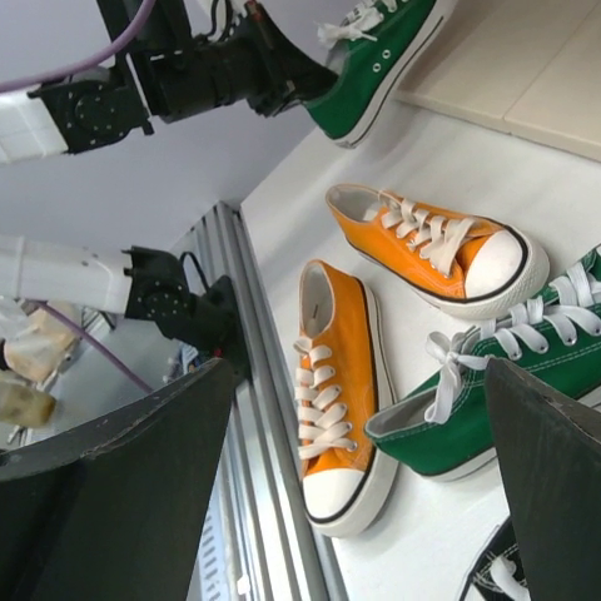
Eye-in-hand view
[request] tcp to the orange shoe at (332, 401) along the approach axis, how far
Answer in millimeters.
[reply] 123
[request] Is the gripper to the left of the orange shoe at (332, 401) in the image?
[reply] no
